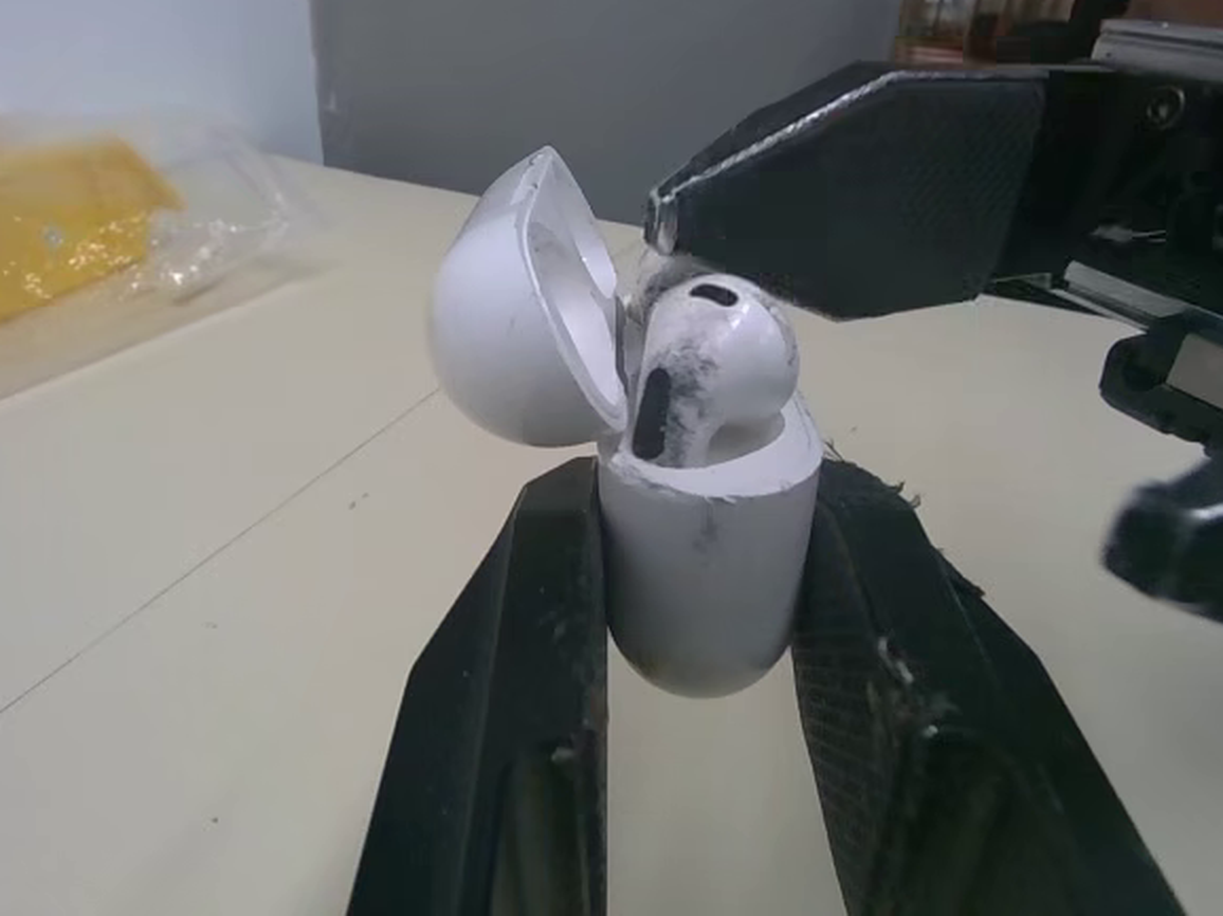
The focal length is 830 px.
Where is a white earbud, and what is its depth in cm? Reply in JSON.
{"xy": [720, 350], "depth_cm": 6.6}
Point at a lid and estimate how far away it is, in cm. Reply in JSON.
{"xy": [523, 301], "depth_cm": 6.6}
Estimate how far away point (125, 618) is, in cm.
25.0
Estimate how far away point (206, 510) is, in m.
0.30
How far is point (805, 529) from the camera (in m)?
0.07
